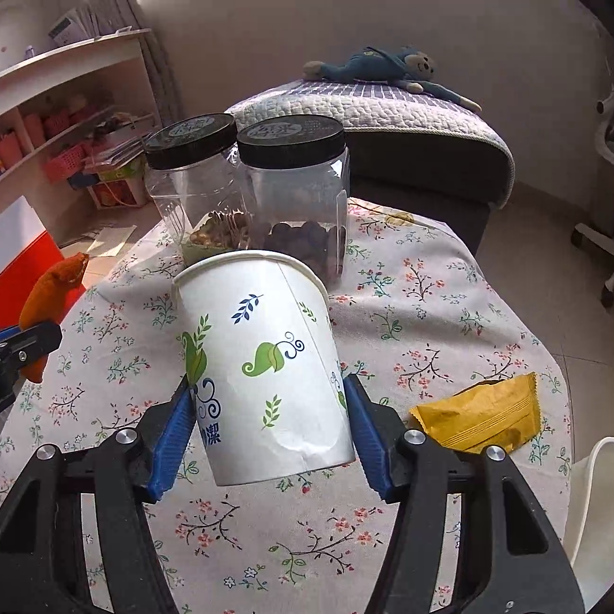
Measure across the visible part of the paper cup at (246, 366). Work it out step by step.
Actual size ≈ 5.5 cm
Edge pixels: (187, 377), (336, 350)
Size in the image = √((336 − 187)² + (377 − 350)²) = 151 px
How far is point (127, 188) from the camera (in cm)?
99.5
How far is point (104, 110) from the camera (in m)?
0.875
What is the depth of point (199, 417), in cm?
9.3
